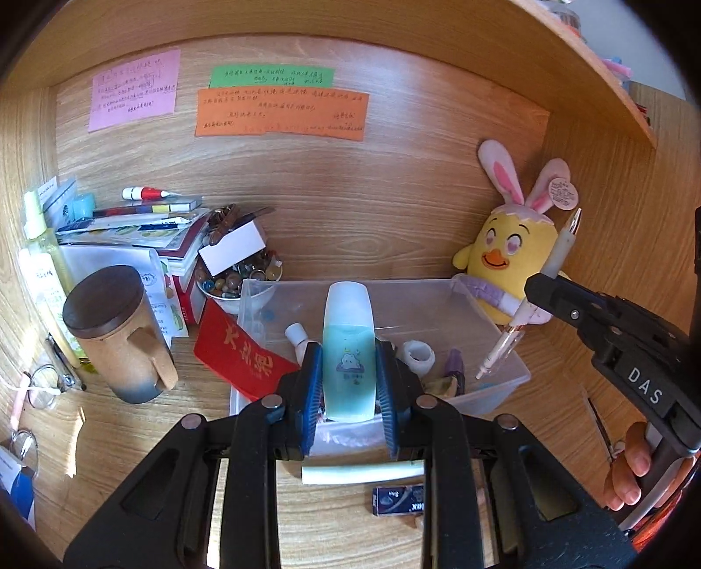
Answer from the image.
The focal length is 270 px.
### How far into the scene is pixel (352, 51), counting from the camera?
roughly 9.0 inches

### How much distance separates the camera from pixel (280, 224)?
roughly 13.6 inches

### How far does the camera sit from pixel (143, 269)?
roughly 7.7 inches

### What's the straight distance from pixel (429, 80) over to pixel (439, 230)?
roughly 9.0 inches

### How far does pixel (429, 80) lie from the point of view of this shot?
roughly 10.3 inches

